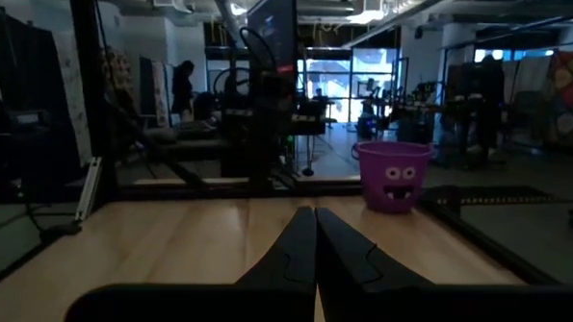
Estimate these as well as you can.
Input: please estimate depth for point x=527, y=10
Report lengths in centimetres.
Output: ~533.9 centimetres.
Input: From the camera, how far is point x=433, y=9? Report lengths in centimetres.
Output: ~536.1 centimetres.
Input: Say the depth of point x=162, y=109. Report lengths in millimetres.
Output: ~4957 millimetres.
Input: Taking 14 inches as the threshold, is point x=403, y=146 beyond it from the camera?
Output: Yes.
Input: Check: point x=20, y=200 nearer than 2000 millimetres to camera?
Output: Yes.
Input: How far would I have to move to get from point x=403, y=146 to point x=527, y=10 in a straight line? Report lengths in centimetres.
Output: ~649.7 centimetres.
